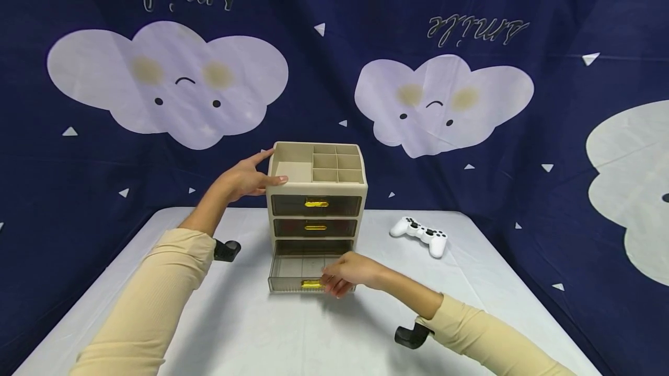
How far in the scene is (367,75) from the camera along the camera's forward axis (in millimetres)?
578

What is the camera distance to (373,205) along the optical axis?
2.699 ft

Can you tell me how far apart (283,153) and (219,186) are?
0.254 meters

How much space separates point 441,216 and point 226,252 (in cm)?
72.9

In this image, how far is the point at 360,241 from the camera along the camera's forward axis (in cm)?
70.2

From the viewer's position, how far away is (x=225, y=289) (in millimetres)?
536

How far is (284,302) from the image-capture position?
20.78 inches

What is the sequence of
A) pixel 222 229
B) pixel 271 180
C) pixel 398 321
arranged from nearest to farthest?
pixel 271 180 < pixel 398 321 < pixel 222 229

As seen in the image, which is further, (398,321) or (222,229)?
(222,229)

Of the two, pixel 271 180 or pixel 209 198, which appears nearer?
pixel 209 198

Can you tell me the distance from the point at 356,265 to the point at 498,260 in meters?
0.492

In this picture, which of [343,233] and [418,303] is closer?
[418,303]

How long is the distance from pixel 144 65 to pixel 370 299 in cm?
74.4

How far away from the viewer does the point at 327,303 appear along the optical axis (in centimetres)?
53.3

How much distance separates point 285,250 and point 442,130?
21.29 inches

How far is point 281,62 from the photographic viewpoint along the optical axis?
21.72 inches

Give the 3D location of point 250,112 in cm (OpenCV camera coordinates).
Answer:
(-20.1, -20.5, 59.9)

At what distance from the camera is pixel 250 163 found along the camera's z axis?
46.0 centimetres

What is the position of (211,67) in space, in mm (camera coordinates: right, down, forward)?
(-263, -292, 533)

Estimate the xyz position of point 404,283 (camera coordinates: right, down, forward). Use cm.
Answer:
(11.2, 16.5, 38.5)

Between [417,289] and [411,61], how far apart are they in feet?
1.697

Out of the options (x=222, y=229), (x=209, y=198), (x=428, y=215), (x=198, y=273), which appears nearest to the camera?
(x=198, y=273)

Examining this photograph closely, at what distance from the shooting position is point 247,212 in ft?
2.475
